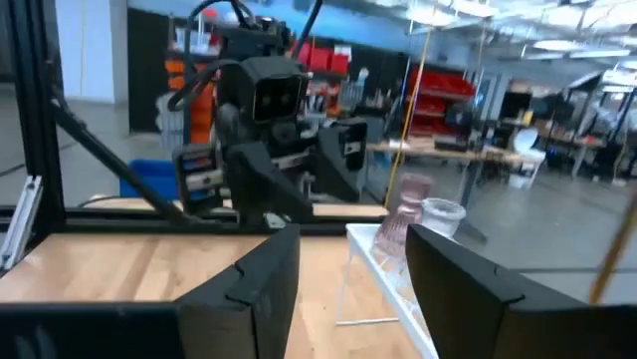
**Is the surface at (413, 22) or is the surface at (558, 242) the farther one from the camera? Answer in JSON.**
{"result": "surface at (413, 22)"}

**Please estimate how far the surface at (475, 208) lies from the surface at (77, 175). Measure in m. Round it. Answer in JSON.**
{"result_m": 4.0}

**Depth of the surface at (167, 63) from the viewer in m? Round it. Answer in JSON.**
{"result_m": 2.4}

